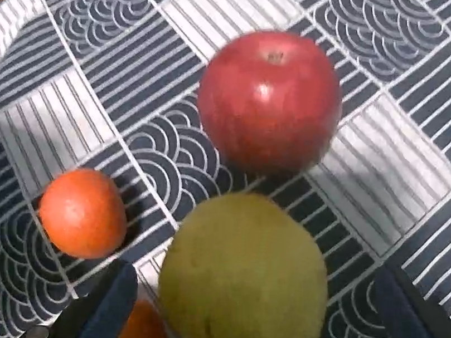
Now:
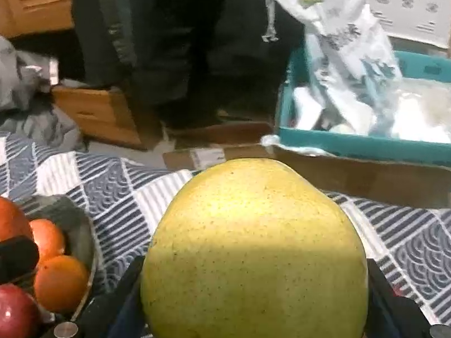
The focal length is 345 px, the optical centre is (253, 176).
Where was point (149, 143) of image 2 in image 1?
hidden
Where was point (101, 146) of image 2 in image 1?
hidden
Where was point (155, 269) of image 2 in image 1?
moved
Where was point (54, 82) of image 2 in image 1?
out of view
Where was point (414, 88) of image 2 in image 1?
out of view
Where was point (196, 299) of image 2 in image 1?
moved
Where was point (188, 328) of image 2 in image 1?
on the gripper
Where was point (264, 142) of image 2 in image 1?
out of view
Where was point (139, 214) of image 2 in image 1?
out of view
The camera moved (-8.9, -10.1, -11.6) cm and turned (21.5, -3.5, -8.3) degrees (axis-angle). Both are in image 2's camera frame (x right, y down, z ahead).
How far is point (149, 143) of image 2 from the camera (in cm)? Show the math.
Same point in image 1: hidden, so can't triangulate
Depth ≈ 101.0 cm
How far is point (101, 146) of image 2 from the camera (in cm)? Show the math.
Same point in image 1: hidden, so can't triangulate
Depth ≈ 105.0 cm
